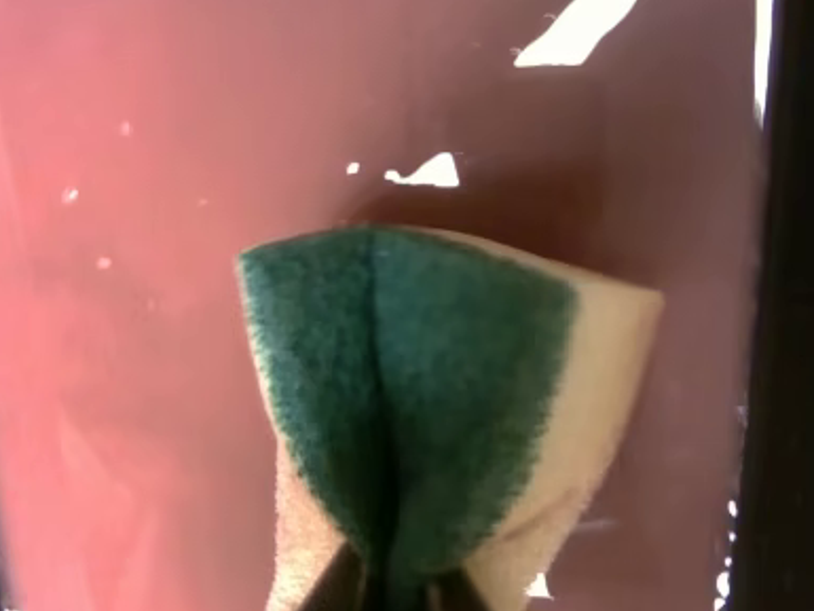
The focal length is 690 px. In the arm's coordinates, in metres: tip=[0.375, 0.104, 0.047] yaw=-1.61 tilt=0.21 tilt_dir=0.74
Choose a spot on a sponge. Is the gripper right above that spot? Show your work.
Sponge: pixel (481, 423)
Where the gripper would land: (392, 579)
Offset right in the image ~ 0.012 m
Offset up in the image ~ 0.024 m
Image right, in the arm's axes = (cos(yaw), sin(yaw)) = (cos(-1.61), sin(-1.61)) = (-0.039, -0.999)
Image up, in the arm's axes = (-sin(yaw), cos(yaw)) = (0.999, -0.039)
Move = offset right * image right + offset up * image up = 0.012 * (-0.039, -0.999) + 0.024 * (0.999, -0.039) = (0.024, -0.013) m
New position = tip + move = (0.375, 0.104) + (0.024, -0.013) = (0.399, 0.091) m
Distance to move = sqrt(0.024**2 + (-0.013)**2) = 0.027 m
Lined up (within 0.02 m)? 0.027 >= 0.02, so no
